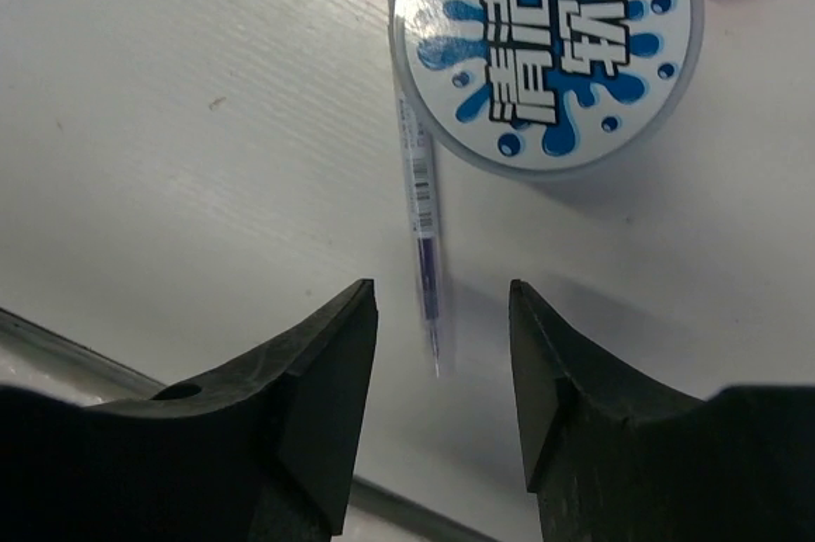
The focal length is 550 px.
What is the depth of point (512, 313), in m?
0.15
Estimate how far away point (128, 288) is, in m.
0.20
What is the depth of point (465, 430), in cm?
20.8
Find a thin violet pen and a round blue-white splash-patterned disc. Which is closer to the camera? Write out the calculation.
Thin violet pen: pixel (419, 172), depth ≈ 18.8 cm
Round blue-white splash-patterned disc: pixel (548, 18), depth ≈ 11.1 cm
Depths: 11.1 < 18.8
Closer: round blue-white splash-patterned disc
